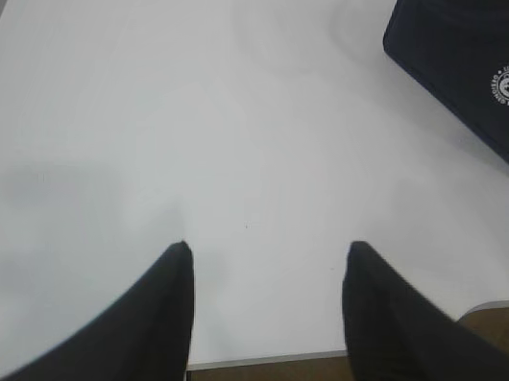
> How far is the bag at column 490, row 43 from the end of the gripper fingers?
The gap is 0.347 metres.
